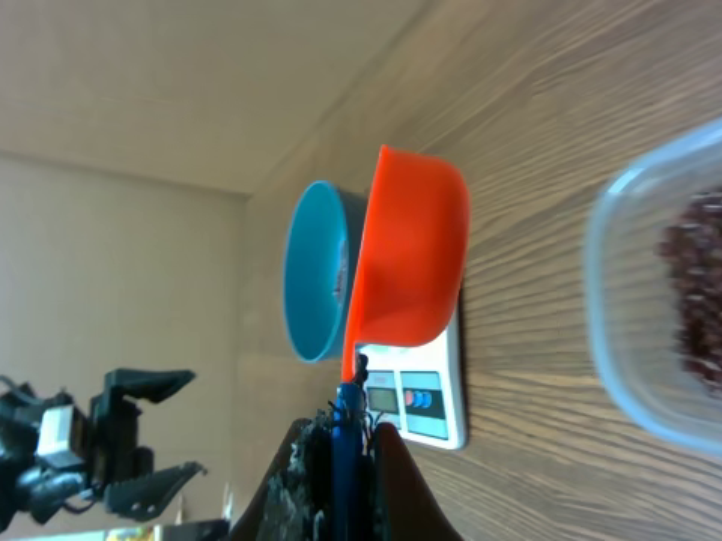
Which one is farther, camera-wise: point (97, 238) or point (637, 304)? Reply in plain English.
Point (97, 238) lies farther out.
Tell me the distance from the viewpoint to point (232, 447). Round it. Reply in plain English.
The depth is 45 in.
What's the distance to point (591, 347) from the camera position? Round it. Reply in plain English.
About 12 in from the camera.
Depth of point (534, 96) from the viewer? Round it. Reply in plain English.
I'd estimate 14 in.
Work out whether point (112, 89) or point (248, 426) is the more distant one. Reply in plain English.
Point (248, 426), by depth.
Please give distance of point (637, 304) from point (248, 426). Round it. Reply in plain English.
Roughly 36 in in a straight line.
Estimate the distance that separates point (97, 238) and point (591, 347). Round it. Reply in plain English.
It's about 41 in.
